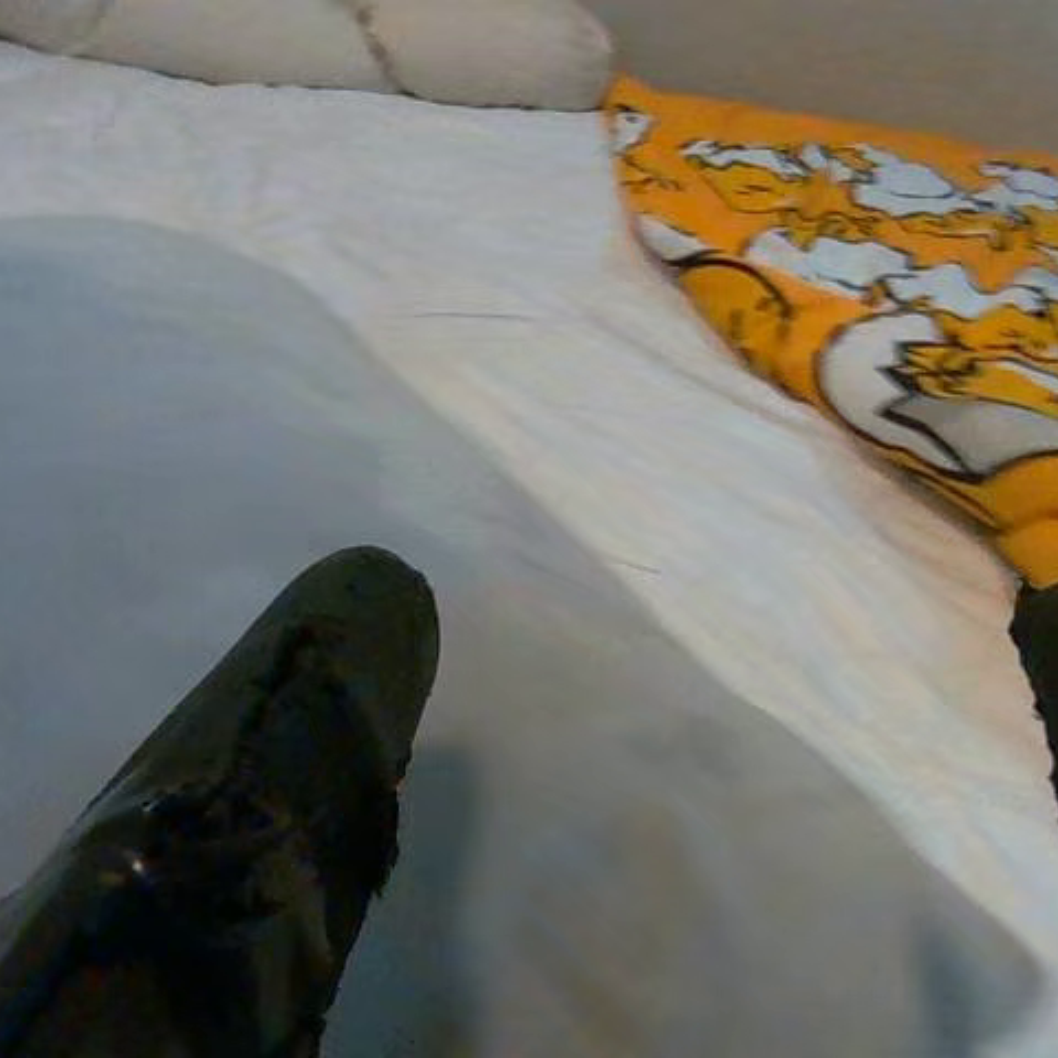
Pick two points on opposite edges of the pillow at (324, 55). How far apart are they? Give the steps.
True size ≈ 55.2 cm
Endpoints: (67, 55), (609, 55)
Size in the image = 609 - 67 = 542 px
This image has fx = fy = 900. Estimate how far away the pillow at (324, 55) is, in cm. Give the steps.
Distance from the camera = focal length × true size / size in the image = 900 × 55.2 / 542 = 91.7 cm
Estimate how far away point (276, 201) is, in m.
0.686
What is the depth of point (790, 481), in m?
0.474
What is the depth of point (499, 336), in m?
0.564
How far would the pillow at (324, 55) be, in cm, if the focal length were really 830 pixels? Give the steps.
Distance from the camera = focal length × true size / size in the image = 830 × 55.2 / 542 = 84.5 cm
